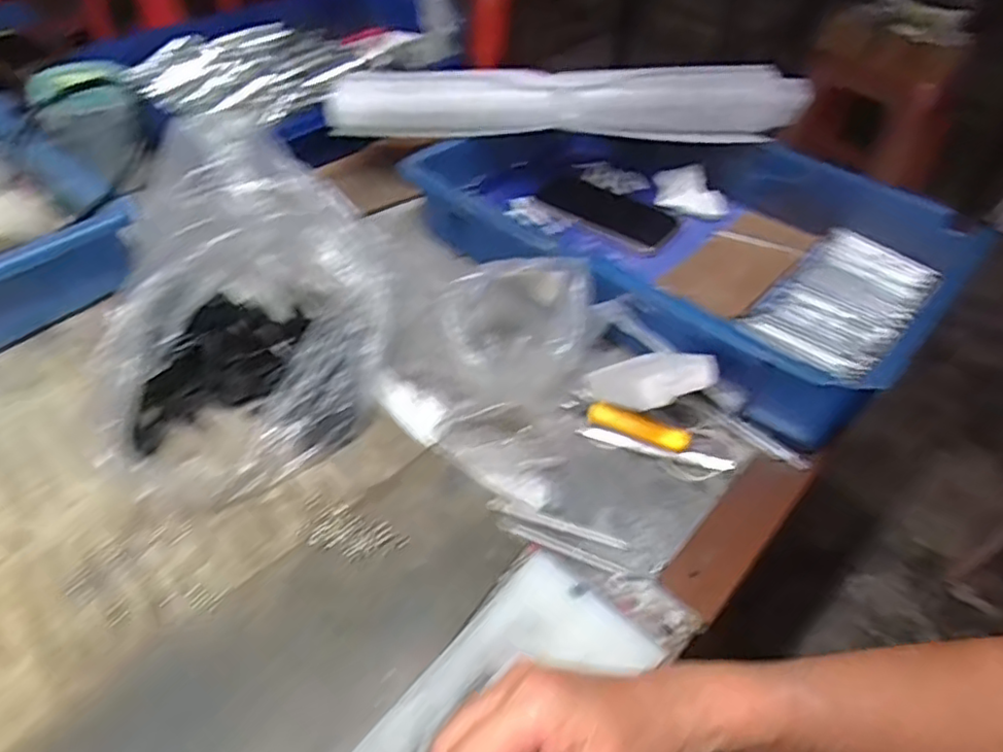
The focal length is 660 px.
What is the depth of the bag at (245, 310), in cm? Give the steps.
Endpoints: (223, 114), (223, 505)
Actual size ≈ 28.0 cm
Size in the image = 505 − 114 = 391 px
Distance from the camera = focal length × actual size ÷ size in the image = 660 × 28.0 ÷ 391 = 47.3 cm
